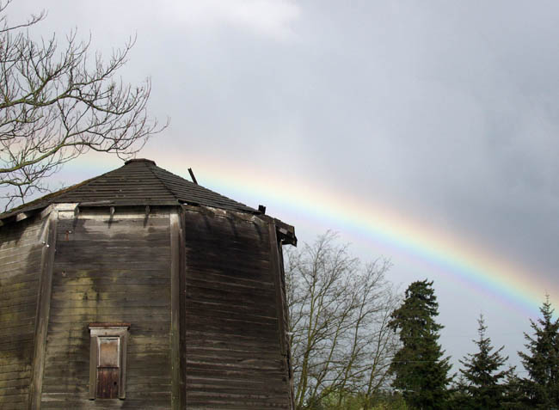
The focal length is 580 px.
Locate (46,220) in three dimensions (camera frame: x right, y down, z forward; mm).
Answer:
(-5918, 394, 14664)

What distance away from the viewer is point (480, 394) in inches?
1328

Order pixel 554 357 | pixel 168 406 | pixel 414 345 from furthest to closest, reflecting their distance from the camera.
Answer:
pixel 414 345 → pixel 554 357 → pixel 168 406

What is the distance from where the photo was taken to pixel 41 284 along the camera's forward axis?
13836 mm

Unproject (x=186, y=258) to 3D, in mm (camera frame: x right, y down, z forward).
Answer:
(-2319, 1325, 14328)

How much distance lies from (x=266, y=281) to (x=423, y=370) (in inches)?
990

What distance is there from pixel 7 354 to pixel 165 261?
4.30 meters

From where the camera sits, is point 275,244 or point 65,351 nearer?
point 65,351

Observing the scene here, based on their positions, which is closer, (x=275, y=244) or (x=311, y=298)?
(x=275, y=244)

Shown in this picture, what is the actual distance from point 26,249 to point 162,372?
4.98m

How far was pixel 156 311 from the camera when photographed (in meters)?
13.6

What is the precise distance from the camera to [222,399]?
13344mm

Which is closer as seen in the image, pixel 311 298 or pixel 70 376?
pixel 70 376

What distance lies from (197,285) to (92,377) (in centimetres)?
315

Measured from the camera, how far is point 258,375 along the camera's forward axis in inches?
554

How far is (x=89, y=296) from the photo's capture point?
13742 millimetres

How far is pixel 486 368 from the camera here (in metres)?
34.1

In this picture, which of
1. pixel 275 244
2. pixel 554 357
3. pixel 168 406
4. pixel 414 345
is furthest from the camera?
pixel 414 345

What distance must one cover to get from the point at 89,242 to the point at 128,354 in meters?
3.00

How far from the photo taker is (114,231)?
14484 mm

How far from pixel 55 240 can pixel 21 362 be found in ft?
9.73

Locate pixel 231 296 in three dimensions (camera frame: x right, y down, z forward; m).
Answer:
(-1.21, 2.33, 14.61)

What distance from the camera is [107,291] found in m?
13.8
